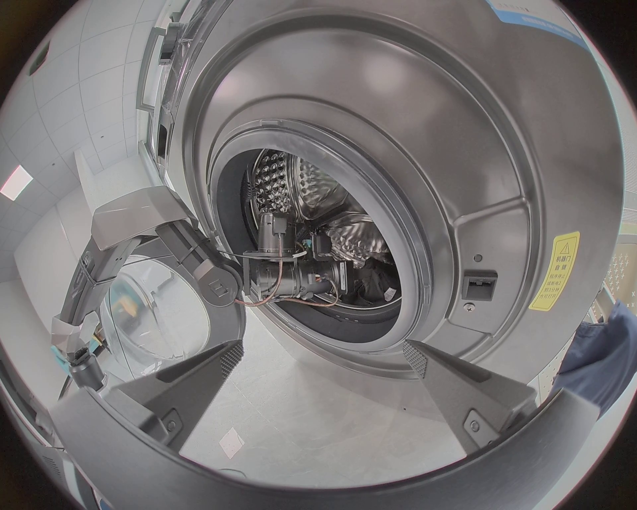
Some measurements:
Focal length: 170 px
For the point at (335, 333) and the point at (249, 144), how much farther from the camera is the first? 156 mm
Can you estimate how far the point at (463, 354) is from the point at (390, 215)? 150 mm
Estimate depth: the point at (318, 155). 97 mm
